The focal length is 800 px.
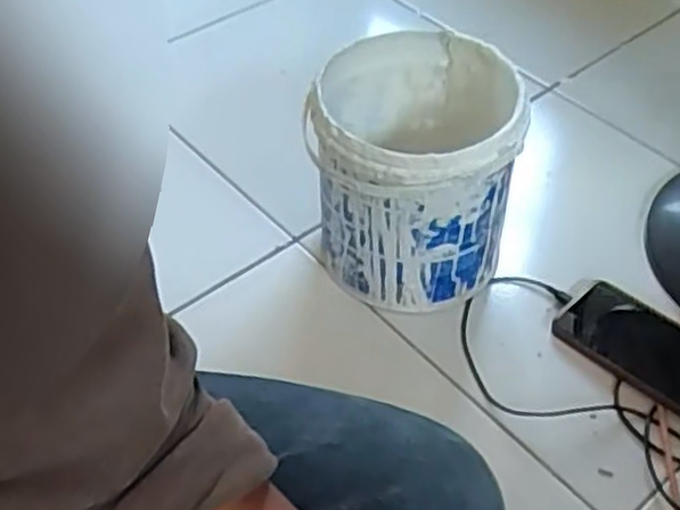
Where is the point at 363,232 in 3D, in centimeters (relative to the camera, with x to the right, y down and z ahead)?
(2.1, -1.9, 69.6)

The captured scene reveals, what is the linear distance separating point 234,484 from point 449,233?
1.400ft

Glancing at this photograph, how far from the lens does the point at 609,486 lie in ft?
2.078

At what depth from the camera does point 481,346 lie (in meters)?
0.735

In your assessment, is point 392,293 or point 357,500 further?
point 392,293

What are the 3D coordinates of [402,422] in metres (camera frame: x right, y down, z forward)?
(0.032, 0.085, 0.402)

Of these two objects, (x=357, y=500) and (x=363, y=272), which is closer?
(x=357, y=500)

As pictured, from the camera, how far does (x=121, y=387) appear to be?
0.257 m

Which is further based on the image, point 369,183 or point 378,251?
point 378,251

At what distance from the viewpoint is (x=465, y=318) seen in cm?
74.4

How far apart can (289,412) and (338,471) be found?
48 millimetres

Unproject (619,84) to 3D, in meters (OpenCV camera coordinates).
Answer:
(0.355, -0.217, 1.006)

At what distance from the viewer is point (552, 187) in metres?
0.886

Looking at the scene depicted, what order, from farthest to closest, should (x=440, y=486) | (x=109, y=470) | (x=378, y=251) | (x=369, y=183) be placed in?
(x=378, y=251), (x=369, y=183), (x=440, y=486), (x=109, y=470)

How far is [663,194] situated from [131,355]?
0.754 metres

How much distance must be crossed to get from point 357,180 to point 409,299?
0.155 metres

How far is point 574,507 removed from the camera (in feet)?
2.056

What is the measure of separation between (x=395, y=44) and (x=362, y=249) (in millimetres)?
197

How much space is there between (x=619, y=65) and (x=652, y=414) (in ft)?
1.732

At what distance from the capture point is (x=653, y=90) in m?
0.998

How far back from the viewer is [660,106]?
98.6cm

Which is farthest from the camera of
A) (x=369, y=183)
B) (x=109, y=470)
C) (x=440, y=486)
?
(x=369, y=183)

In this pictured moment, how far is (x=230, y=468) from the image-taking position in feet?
0.942
